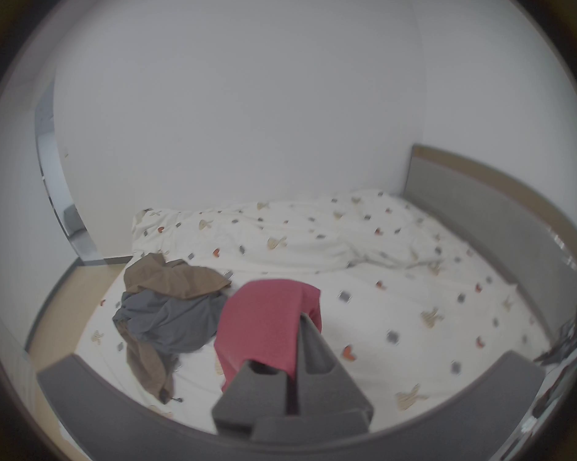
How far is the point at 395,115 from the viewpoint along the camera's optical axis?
0.806m

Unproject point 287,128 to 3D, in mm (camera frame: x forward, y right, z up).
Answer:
(809, -6, 577)

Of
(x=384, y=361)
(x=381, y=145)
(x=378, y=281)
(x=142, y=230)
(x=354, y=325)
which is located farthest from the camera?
(x=381, y=145)

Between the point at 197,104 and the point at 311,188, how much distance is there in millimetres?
853

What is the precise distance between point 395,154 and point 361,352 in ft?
4.013

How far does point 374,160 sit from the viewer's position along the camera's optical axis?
96.3 centimetres

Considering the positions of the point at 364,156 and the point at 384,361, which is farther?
the point at 364,156

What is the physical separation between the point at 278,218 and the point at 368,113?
0.879m

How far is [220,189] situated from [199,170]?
0.580 ft

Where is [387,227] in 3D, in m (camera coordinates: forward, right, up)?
(0.711, 0.491, 0.013)

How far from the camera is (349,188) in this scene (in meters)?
1.038

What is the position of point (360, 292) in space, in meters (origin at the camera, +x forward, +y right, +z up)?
(0.493, 0.246, -0.212)

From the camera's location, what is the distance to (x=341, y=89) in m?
0.710

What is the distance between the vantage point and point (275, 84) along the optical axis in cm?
66.8

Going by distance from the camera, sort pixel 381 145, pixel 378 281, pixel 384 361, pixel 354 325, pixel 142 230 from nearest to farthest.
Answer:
pixel 384 361
pixel 354 325
pixel 378 281
pixel 142 230
pixel 381 145

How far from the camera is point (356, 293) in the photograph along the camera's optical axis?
1.621 ft

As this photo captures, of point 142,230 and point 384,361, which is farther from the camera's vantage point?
point 142,230

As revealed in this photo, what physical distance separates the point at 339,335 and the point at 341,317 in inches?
2.20

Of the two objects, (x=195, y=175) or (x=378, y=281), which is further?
(x=195, y=175)

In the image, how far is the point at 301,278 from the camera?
571 millimetres

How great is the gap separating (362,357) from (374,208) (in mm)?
786

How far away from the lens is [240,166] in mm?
885

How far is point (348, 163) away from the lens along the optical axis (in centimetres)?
95.3
